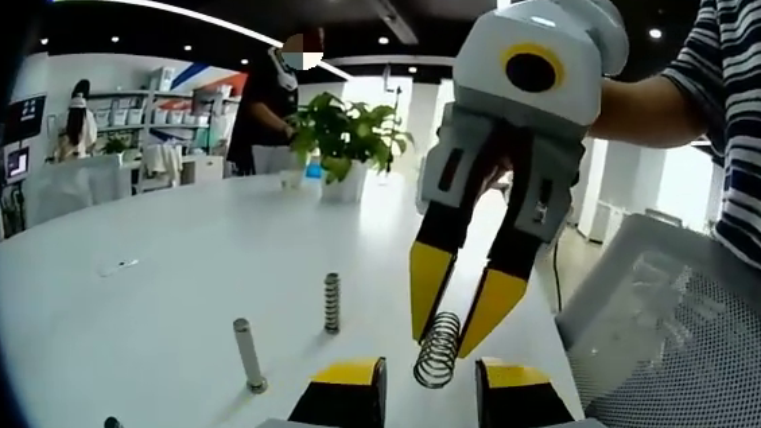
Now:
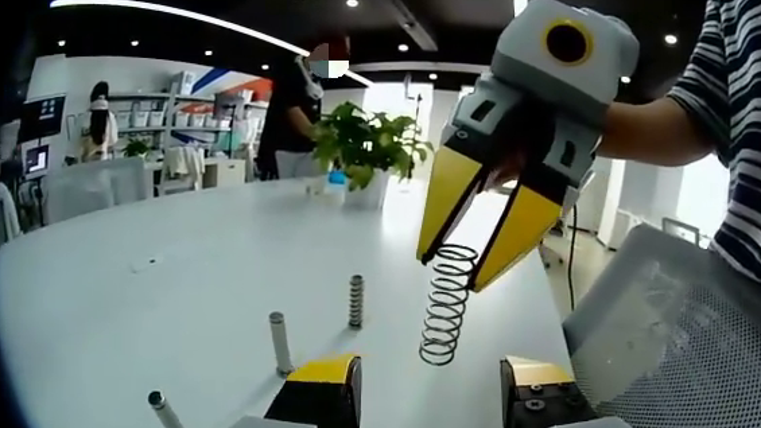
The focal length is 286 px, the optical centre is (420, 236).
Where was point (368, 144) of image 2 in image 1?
[346, 136]
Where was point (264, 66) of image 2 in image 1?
[244, 61]
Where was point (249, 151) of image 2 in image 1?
[226, 147]
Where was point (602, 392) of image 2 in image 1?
[601, 387]
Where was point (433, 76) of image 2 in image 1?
[412, 69]
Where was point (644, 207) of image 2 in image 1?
[625, 199]
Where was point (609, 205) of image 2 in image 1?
[589, 196]
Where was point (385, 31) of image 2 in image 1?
[366, 24]
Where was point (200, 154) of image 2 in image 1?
[177, 151]
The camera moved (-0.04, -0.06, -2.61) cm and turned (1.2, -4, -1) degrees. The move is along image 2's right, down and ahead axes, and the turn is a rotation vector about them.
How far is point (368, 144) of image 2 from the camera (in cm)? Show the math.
In image 1: (346, 136)
Lens distortion: small
Without the rotation = (346, 136) rotated by (-1.2, 4, 1) degrees = (369, 143)
Parallax in x = 369 - 368 = 1 px, too small to triangulate
Depth ≈ 76.9 cm
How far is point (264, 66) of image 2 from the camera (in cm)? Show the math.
In image 1: (244, 61)
Lens distortion: too large to triangulate
Depth ≈ 371.0 cm
